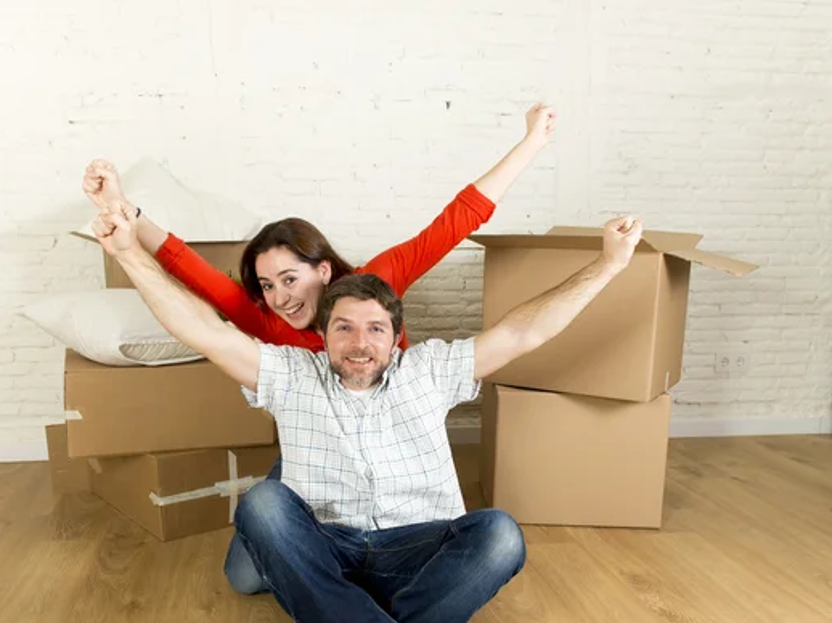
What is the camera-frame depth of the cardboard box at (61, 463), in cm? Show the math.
Edges: (62, 423), (72, 493)
Physical size across the line of sight ≈ 23.7 cm
Size in pixels = √((72 − 62)² + (493 − 423)²) = 71 px
Focal length ≈ 810 px
Distance from the camera = focal length × physical size / size in pixels = 810 × 23.7 / 71 = 270.4 cm
